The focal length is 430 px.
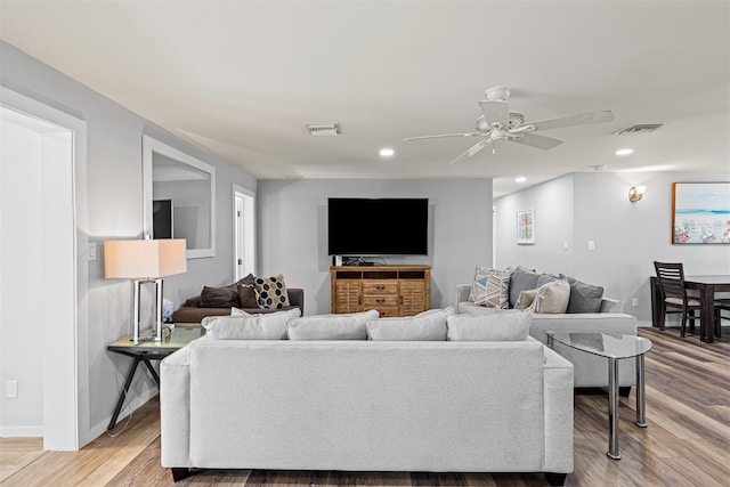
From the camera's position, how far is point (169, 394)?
2.28 meters

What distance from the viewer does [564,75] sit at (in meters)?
2.57

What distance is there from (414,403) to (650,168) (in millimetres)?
5529

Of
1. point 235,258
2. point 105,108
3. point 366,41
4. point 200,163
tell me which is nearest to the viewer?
point 366,41

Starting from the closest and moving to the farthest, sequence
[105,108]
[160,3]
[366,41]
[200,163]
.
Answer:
[160,3], [366,41], [105,108], [200,163]

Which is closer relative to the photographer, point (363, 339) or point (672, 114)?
point (363, 339)

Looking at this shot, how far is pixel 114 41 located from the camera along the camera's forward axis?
2121 mm

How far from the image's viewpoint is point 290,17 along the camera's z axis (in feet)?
6.27

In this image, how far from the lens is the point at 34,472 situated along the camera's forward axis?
7.80ft

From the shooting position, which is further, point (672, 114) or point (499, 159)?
point (499, 159)

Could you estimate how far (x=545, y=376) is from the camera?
2217mm

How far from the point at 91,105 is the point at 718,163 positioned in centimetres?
689

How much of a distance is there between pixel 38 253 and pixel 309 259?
414 centimetres

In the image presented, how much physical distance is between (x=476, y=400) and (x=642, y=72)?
84.3 inches

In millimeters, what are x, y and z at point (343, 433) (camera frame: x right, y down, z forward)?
(-110, 995, 2246)

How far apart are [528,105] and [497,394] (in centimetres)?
205

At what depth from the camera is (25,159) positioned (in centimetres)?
273

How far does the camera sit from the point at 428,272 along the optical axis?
622 centimetres

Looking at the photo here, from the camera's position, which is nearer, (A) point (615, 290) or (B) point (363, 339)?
(B) point (363, 339)

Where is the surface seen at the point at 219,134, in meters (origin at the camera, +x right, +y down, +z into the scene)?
(-1.31, -0.99, 3.88)

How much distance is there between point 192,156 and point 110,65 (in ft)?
6.34

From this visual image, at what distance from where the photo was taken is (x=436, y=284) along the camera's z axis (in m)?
6.75

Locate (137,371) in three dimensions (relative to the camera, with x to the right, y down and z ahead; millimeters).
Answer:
(-1737, 975, 3281)
